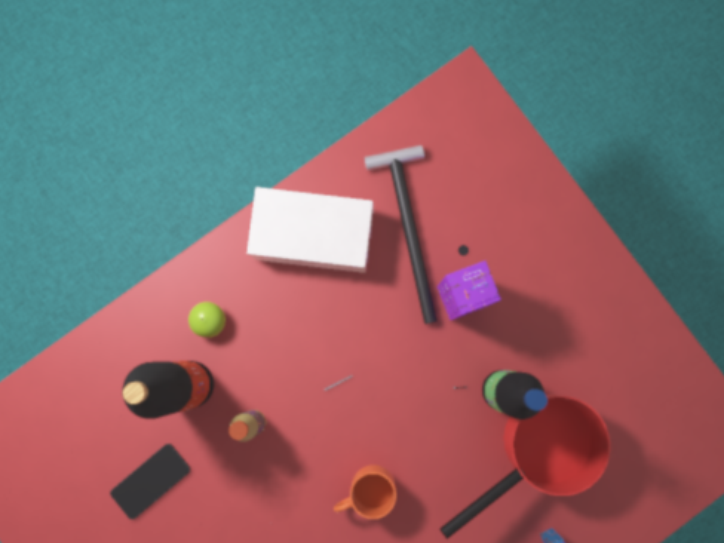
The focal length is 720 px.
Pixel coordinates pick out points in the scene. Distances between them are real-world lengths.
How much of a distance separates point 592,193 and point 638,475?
100.2 centimetres

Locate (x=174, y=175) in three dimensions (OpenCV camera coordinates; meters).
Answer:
(-0.543, -0.276, 2.130)

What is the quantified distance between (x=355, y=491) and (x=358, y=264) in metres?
0.416

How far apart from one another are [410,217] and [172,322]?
19.08 inches

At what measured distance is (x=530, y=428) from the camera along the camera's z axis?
1319 mm

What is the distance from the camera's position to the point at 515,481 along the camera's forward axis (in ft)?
3.997

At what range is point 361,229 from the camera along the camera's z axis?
1289 millimetres

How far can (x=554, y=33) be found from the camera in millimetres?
2151

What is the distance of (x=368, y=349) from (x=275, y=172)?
926mm

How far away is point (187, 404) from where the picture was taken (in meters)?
1.195

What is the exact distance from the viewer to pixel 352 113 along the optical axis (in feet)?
7.015

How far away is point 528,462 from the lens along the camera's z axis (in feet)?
4.303

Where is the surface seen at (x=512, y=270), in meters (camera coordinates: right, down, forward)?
(0.284, -0.001, 1.358)

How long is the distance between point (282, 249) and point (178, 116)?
103.4 cm

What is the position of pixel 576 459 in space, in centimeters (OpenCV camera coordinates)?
(39.5, 34.5, 131.0)

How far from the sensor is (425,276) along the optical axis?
52.65 inches

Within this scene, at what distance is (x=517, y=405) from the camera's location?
3.625 ft
